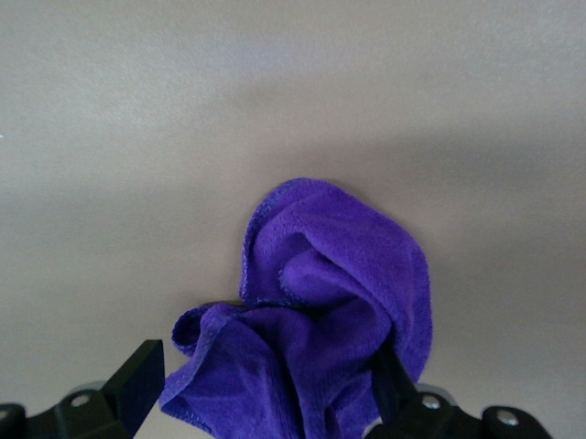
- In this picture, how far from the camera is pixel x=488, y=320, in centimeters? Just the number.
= 18.5
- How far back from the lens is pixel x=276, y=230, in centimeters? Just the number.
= 16.0
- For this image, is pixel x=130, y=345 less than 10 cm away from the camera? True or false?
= false
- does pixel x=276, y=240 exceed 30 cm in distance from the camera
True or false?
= false
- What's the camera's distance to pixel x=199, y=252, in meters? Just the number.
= 0.183
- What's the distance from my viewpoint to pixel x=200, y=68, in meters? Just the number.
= 0.160
